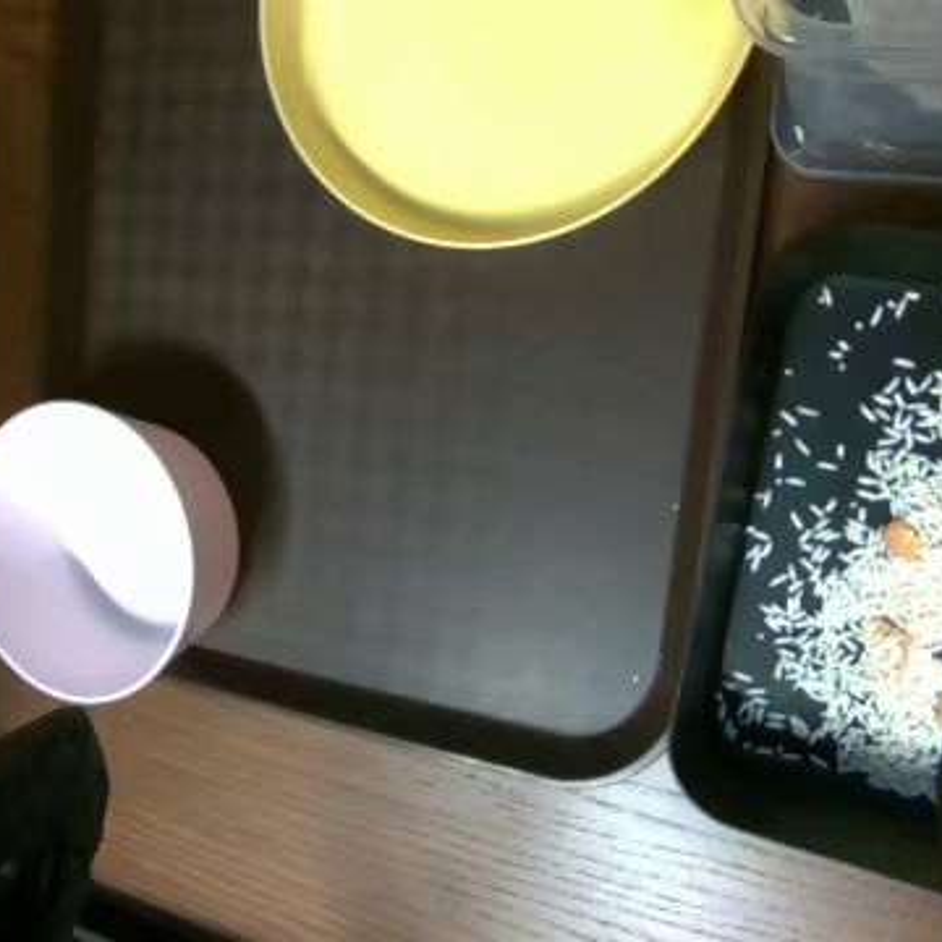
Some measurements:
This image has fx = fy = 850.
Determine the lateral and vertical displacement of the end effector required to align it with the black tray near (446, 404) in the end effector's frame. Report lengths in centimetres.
Move 2.4 cm left and 4.1 cm down.
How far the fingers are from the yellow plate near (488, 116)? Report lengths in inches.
Close to 10.6 in.
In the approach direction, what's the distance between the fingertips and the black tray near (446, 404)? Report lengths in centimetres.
Looks like 23.3 cm.
